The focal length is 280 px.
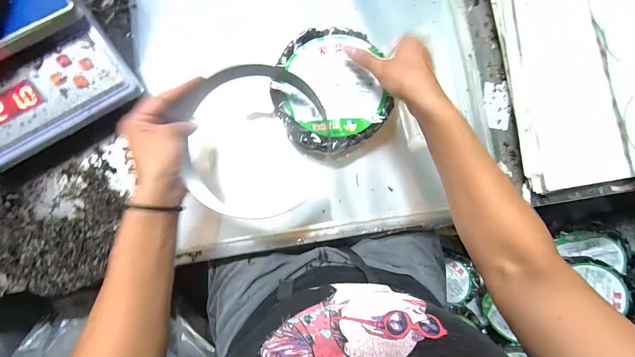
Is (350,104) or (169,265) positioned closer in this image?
(169,265)

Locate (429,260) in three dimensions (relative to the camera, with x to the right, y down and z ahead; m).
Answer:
(0.196, 0.144, 0.493)

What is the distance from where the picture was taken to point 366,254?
0.475 metres

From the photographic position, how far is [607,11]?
0.504m

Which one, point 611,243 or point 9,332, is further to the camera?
point 611,243

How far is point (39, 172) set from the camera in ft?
1.371

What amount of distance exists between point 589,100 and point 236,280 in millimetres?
732

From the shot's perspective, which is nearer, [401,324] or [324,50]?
[401,324]

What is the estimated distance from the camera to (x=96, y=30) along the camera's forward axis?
0.379 m

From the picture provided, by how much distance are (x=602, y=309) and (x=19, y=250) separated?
67.1 cm

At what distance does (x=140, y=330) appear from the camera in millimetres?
286

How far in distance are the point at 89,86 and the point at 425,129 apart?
44.9 centimetres

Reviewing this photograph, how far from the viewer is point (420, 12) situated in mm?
499

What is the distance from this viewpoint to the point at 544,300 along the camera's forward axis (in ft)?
0.813

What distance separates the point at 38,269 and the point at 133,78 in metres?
0.305

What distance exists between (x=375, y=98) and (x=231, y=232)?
1.064 ft

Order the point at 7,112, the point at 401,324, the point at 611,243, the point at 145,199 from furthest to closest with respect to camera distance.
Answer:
the point at 611,243 > the point at 7,112 > the point at 145,199 > the point at 401,324

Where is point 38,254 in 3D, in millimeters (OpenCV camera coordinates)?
(-400, 108, 404)

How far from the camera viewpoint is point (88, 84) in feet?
1.261

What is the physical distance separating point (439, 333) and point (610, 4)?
664 mm

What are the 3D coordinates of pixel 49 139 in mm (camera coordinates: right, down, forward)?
(-372, -54, 391)

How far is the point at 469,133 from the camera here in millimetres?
314

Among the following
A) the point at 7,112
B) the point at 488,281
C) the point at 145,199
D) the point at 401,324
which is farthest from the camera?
the point at 7,112
